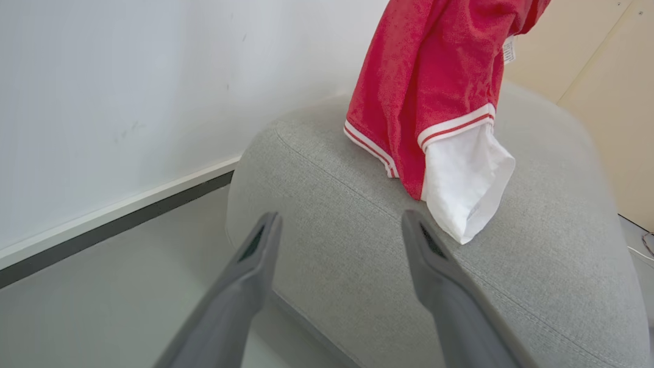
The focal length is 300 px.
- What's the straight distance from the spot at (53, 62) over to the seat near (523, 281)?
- 599 millimetres
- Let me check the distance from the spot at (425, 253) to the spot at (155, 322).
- 539 millimetres
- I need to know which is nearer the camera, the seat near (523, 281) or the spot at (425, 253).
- the spot at (425, 253)
